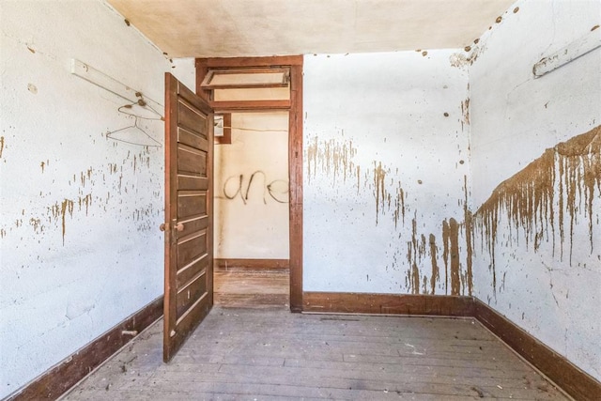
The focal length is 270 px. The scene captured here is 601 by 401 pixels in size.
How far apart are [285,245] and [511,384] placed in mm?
2752

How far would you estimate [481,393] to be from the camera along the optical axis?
4.80ft

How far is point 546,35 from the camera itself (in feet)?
5.17

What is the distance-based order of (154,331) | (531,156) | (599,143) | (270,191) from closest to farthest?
(599,143), (531,156), (154,331), (270,191)

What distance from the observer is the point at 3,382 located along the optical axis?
1.19 m

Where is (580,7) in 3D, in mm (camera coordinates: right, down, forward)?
(1432, -983, 1373)

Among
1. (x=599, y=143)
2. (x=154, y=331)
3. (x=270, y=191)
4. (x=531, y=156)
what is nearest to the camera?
(x=599, y=143)

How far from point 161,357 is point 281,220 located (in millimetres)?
2305

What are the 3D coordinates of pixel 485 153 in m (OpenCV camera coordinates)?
(1.48, -0.37, 2.14)

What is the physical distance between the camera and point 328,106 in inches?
96.7

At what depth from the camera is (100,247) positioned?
5.68 ft

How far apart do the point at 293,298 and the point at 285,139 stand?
2224mm

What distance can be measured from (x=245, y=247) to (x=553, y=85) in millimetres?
3509

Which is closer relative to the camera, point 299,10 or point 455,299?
point 299,10

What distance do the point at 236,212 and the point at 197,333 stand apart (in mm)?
2019

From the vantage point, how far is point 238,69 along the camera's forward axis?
8.34 ft

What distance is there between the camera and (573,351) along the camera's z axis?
4.70ft

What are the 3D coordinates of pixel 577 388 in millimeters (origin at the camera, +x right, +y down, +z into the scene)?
(1433, 973, 1394)

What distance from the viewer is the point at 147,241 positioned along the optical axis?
7.21 ft

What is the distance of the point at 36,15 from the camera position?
135 cm

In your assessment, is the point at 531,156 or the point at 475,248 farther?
the point at 475,248

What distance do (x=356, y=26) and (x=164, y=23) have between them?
141 cm

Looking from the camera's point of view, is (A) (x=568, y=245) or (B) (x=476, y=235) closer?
(A) (x=568, y=245)
